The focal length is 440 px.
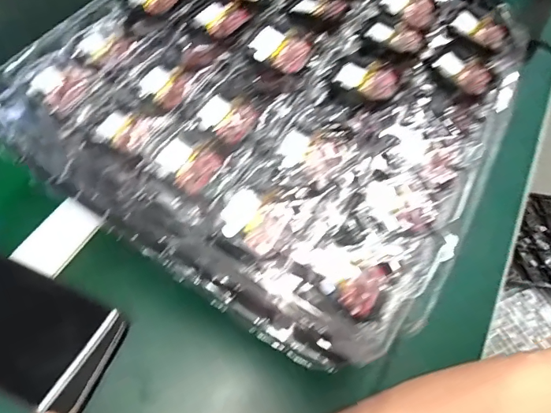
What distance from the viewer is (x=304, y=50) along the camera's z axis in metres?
0.29

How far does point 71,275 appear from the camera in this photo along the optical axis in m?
0.33

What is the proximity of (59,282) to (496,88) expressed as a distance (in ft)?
1.10

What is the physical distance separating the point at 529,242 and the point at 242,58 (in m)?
1.15

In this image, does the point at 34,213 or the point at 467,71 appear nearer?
the point at 467,71

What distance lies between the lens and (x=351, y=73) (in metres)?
0.29

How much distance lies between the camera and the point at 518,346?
1.06 m

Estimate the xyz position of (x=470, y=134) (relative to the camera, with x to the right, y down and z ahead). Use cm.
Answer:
(12.0, -4.6, 28.6)

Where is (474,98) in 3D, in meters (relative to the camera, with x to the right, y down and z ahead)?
(0.126, -0.070, 0.295)

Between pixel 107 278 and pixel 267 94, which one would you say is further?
pixel 107 278

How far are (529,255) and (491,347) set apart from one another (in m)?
0.28

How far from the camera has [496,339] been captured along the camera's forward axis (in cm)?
107.4

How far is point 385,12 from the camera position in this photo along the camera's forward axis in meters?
0.33

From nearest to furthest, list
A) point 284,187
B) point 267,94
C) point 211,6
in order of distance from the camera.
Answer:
point 284,187, point 267,94, point 211,6

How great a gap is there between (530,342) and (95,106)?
1109mm

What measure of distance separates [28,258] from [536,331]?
1.11 metres

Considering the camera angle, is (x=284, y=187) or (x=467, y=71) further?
(x=467, y=71)

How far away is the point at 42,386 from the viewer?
0.907 feet

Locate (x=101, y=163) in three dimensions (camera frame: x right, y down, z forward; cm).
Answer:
(-12.0, -3.0, 29.3)

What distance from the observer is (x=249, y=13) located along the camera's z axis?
30.8cm

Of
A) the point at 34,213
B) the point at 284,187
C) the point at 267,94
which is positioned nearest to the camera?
the point at 284,187

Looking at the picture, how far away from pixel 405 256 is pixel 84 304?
221 millimetres

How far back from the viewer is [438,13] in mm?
341
